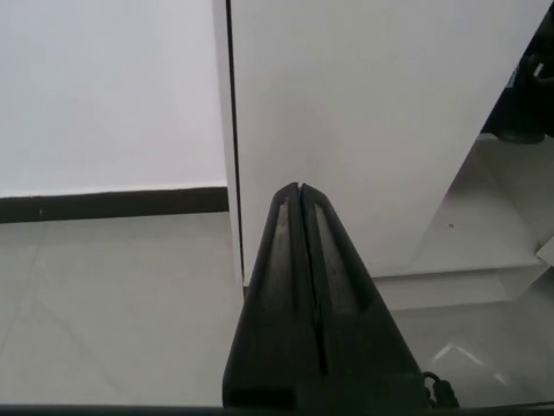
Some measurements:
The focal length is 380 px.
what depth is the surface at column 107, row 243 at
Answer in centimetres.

65.3 centimetres.

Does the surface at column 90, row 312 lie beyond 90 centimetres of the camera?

No.

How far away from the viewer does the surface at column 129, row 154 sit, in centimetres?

60.2 centimetres.

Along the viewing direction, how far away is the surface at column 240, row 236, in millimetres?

408 millimetres.

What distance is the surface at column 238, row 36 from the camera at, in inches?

9.6 inches.

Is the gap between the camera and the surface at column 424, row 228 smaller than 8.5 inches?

No.

